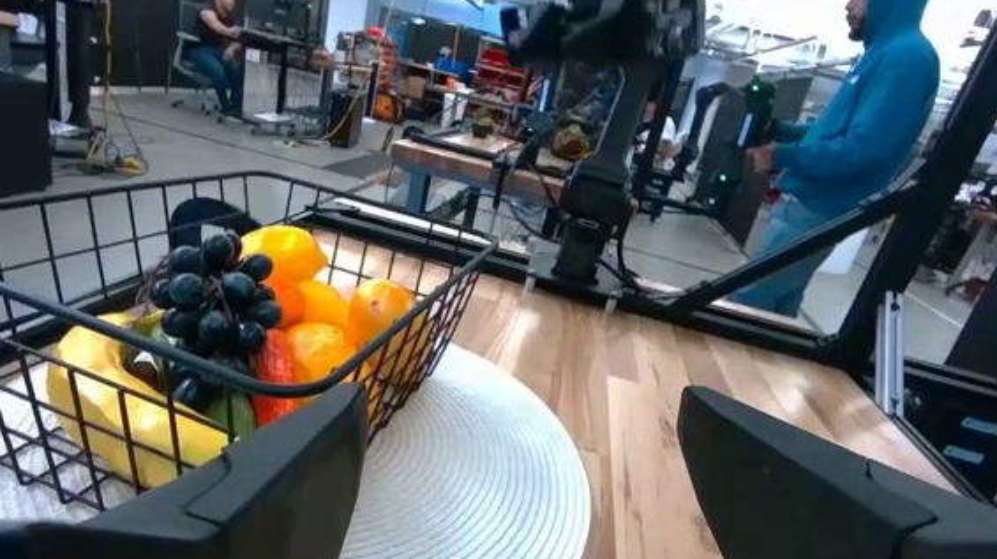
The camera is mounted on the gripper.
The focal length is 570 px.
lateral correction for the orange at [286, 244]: left
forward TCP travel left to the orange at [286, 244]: 27.4 cm
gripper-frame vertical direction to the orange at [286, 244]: down
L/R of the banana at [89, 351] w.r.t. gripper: left
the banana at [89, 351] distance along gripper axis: 18.0 cm
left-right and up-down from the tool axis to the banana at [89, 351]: left by 22.2 cm / down by 6.7 cm
